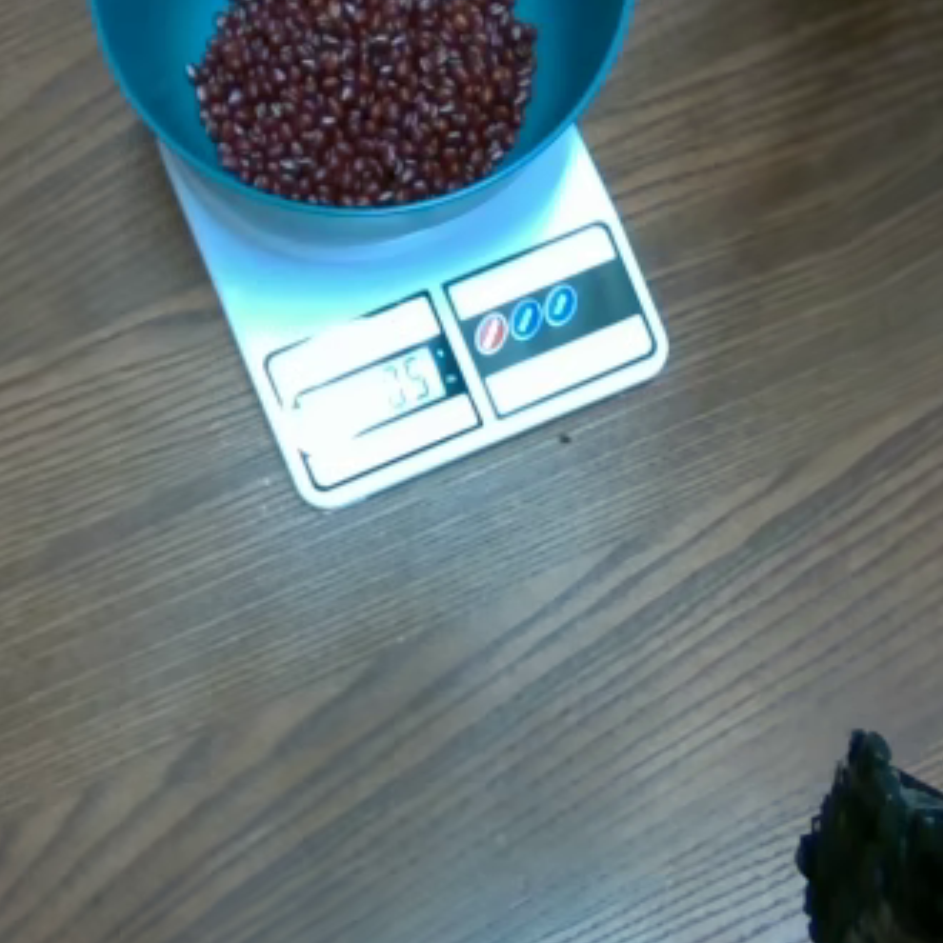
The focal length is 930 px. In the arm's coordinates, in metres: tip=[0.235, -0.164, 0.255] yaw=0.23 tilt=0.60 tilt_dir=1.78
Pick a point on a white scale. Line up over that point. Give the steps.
White scale: pixel (435, 335)
Where the gripper would land: (383, 665)
Gap right in the picture ≈ 0.018 m
Gap up in the picture ≈ 0.124 m
Picture right, in the arm's axes = (cos(yaw), sin(yaw)) = (cos(0.23), sin(0.23)) = (0.974, 0.228)
Picture up, in the arm's axes = (-sin(yaw), cos(yaw)) = (-0.228, 0.974)
Move = gap right × picture right + gap up × picture up = 0.018 × (0.974, 0.228) + 0.124 × (-0.228, 0.974) = (-0.011, 0.125) m
New position = tip + move = (0.235, -0.164) + (-0.011, 0.125) = (0.224, -0.039) m
Distance to move = √((-0.011)² + 0.125²) = 0.125 m
Lined up to begin with (within 0.02 m)? 0.125 ≥ 0.02, so no
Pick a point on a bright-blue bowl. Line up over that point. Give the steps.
Bright-blue bowl: pixel (155, 44)
Where the gripper would land: (383, 665)
Gap right in the picture ≈ -0.080 m
Gap up in the picture ≈ 0.211 m
Picture right, in the arm's axes = (cos(yaw), sin(yaw)) = (cos(0.23), sin(0.23)) = (0.974, 0.228)
Picture up, in the arm's axes = (-sin(yaw), cos(yaw)) = (-0.228, 0.974)
Move = gap right × picture right + gap up × picture up = -0.080 × (0.974, 0.228) + 0.211 × (-0.228, 0.974) = (-0.126, 0.187) m
New position = tip + move = (0.235, -0.164) + (-0.126, 0.187) = (0.109, 0.023) m
Distance to move = √((-0.126)² + 0.187²) = 0.225 m
Lined up to begin with (within 0.02 m)? 0.225 ≥ 0.02, so no
